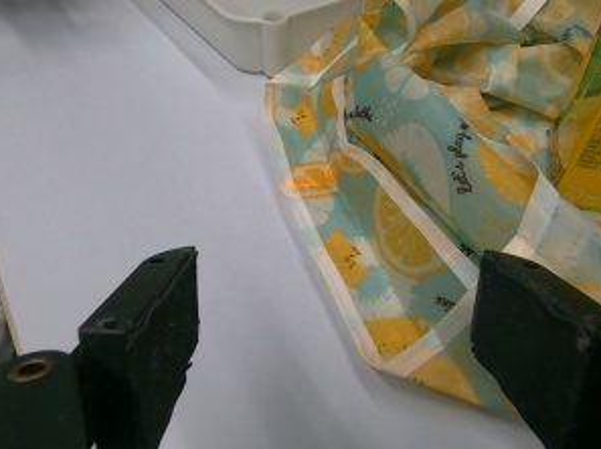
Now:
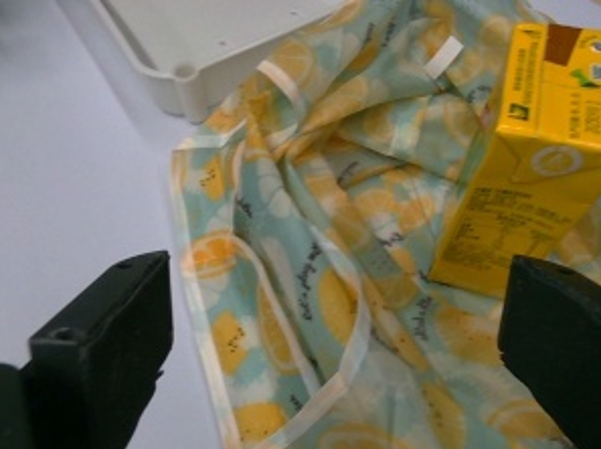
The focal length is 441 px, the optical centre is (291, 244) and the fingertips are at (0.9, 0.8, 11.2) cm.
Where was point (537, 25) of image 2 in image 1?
out of view
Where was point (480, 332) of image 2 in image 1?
out of view
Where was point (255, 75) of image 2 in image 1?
out of view
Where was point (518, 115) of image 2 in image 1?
out of view
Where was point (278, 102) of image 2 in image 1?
[383, 25]
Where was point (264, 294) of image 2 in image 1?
[387, 200]
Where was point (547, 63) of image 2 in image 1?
out of view
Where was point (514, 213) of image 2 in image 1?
out of view
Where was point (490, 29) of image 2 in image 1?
out of view
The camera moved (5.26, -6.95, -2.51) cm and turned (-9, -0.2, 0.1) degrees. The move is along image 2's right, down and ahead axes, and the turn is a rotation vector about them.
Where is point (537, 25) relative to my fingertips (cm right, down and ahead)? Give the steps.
Same point in image 1: out of view, so can't triangulate
Estimated depth ~ 16.3 cm
Right of the camera ~ 9.2 cm
Down from the camera ~ -8.2 cm
From the fingertips = (right, down, depth) - fingertips = (9.2, -8.2, 16.3) - (0.9, 0.8, 11.2) = (8.3, -9.0, 5.1) cm
Would closing now pinch that exact spot? no
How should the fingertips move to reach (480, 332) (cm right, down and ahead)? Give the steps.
Same point in image 1: out of view, so can't triangulate
Estimated depth ~ 19.3 cm
Right of the camera = (x - centre x) * depth / focal length = (480 - 291) * 19.3 / 441 = 8.3 cm
Down from the camera = (y - centre y) * depth / focal length = (332 - 244) * 19.3 / 441 = 3.9 cm
From the fingertips = (right, down, depth) - fingertips = (8.3, 3.9, 19.3) - (0.9, 0.8, 11.2) = (7.4, 3.1, 8.1) cm
Would closing now pinch that exact spot? no
